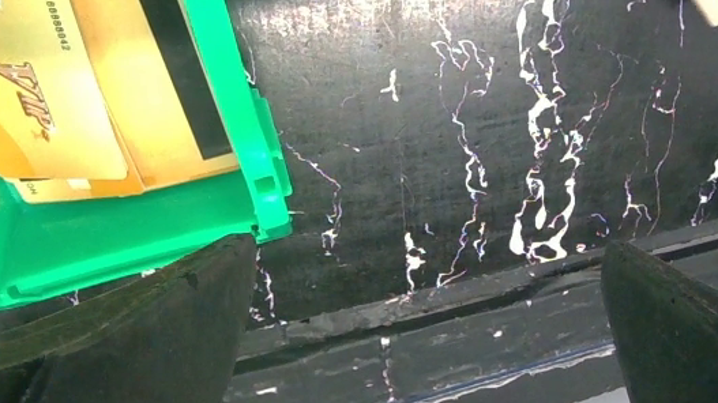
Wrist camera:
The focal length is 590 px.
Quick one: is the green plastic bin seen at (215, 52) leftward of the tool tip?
Yes

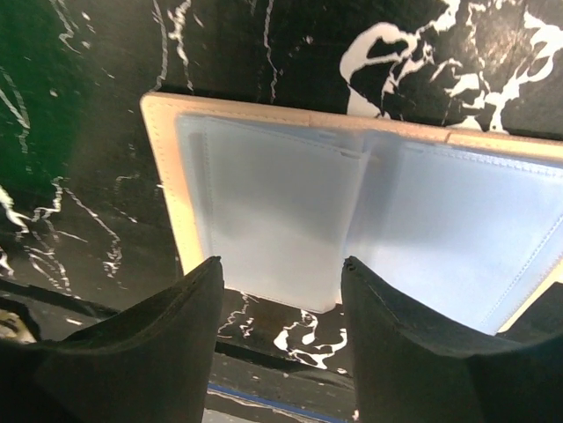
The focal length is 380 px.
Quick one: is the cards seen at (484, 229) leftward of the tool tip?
No

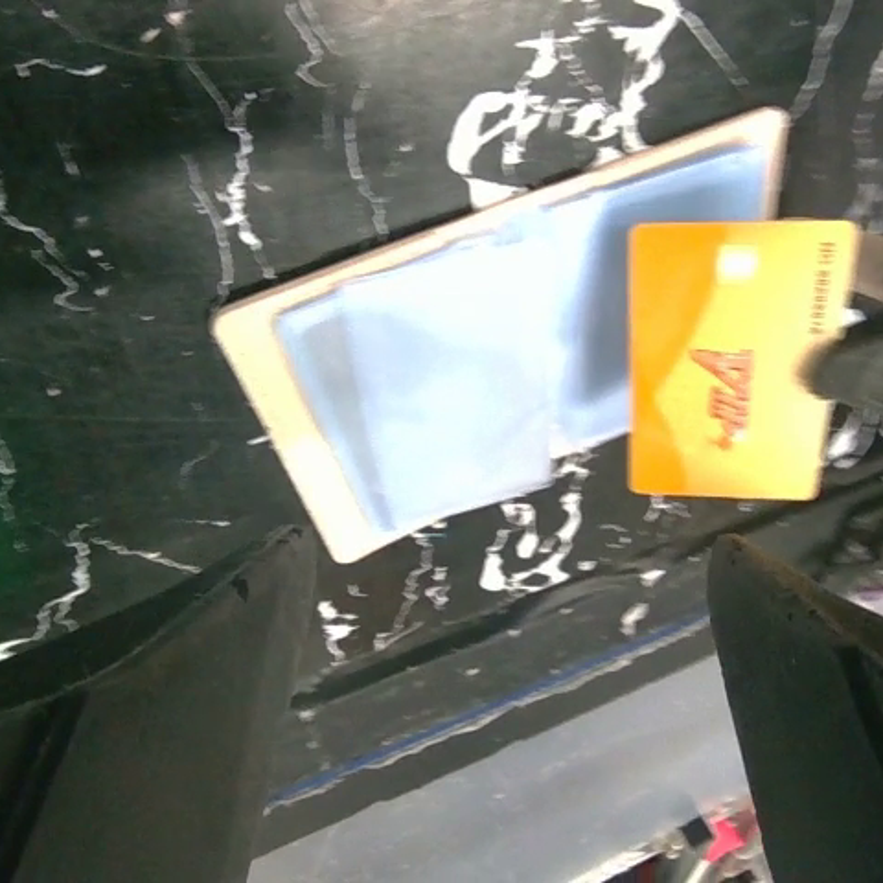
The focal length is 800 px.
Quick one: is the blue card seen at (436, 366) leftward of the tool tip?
Yes

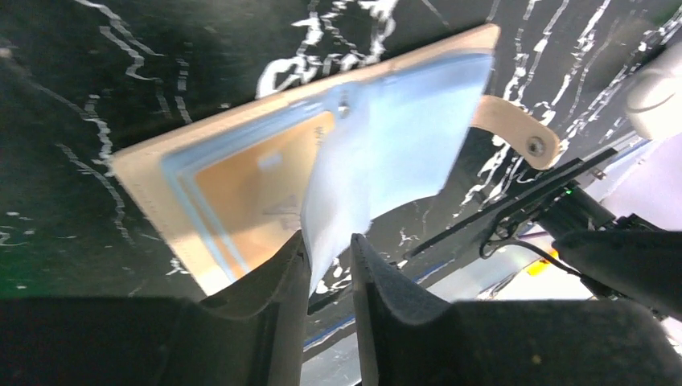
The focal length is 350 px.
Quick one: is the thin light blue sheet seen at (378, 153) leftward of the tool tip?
No

